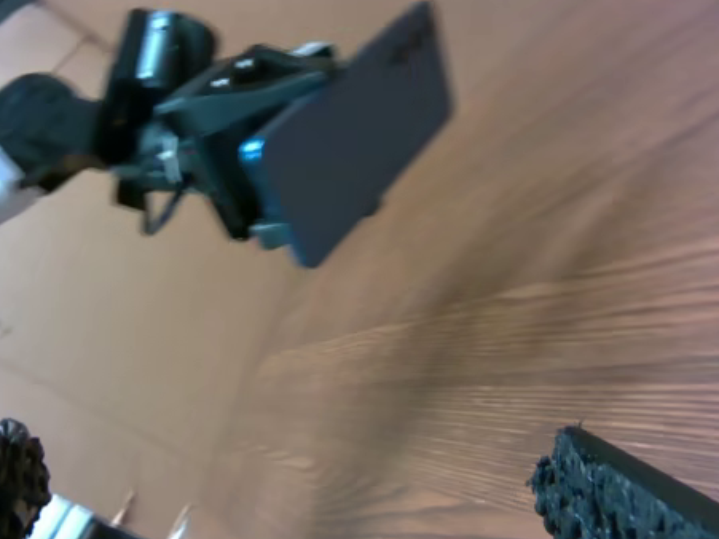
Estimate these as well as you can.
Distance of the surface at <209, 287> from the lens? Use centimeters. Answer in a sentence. The surface at <209, 287> lies at roughly 101.6 cm from the camera.
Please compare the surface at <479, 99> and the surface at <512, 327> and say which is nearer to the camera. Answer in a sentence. Between the surface at <512, 327> and the surface at <479, 99>, the nearer to the camera turns out to be the surface at <512, 327>.
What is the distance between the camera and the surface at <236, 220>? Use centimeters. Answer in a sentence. The surface at <236, 220> sits 31.5 cm from the camera.
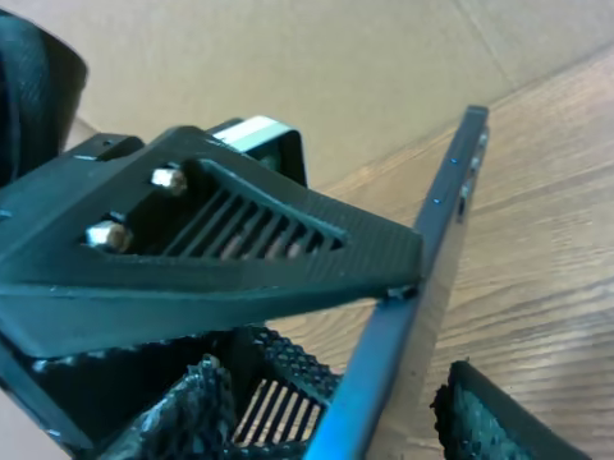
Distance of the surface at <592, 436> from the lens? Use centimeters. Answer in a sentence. The surface at <592, 436> lies at roughly 21.4 cm from the camera.
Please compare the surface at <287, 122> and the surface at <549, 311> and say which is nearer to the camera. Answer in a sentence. Between the surface at <549, 311> and the surface at <287, 122>, the nearer to the camera turns out to be the surface at <549, 311>.
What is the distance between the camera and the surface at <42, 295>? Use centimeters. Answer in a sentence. The surface at <42, 295> sits 7.5 cm from the camera.
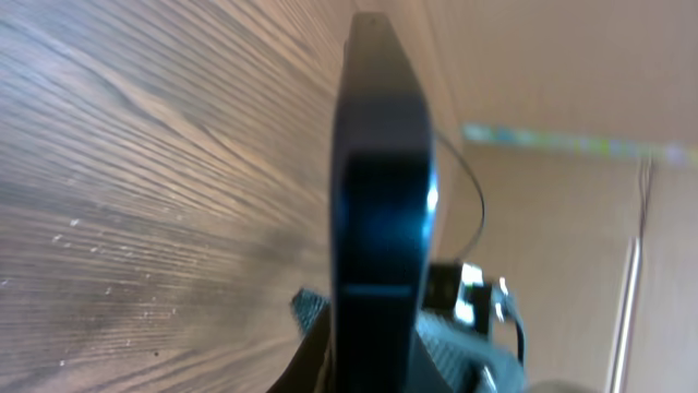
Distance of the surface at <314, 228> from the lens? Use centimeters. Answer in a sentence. The surface at <314, 228> lies at roughly 40.6 cm from the camera.
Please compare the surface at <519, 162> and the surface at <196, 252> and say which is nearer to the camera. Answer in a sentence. Between the surface at <196, 252> and the surface at <519, 162>, the nearer to the camera turns out to be the surface at <196, 252>.
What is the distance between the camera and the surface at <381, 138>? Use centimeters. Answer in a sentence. The surface at <381, 138> sits 4.4 cm from the camera.
